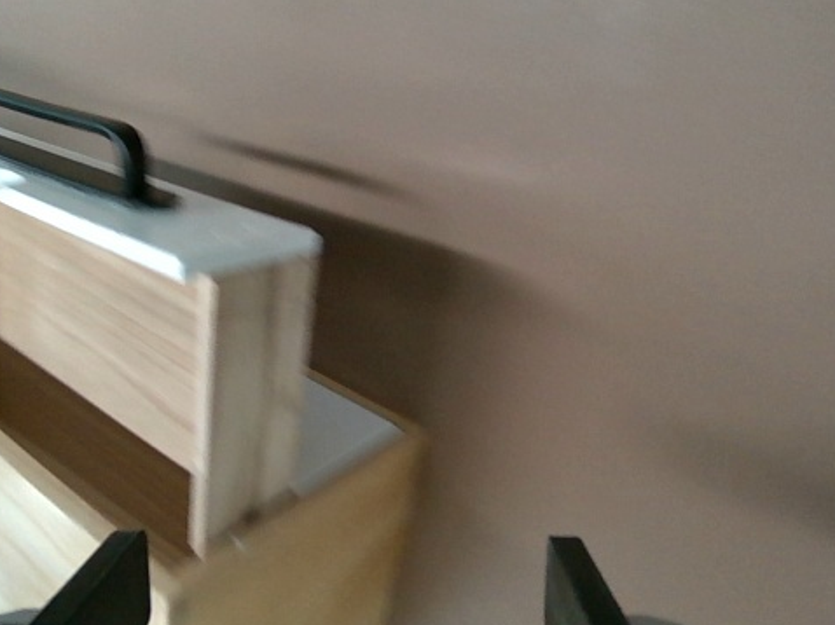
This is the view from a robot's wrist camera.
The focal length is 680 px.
Q: For the fingertips to meet the handle at (119,133), what sideways, vertical and forward/back shift is required? No need to be exact.
A: left 132 millimeters, up 126 millimeters and forward 203 millimeters
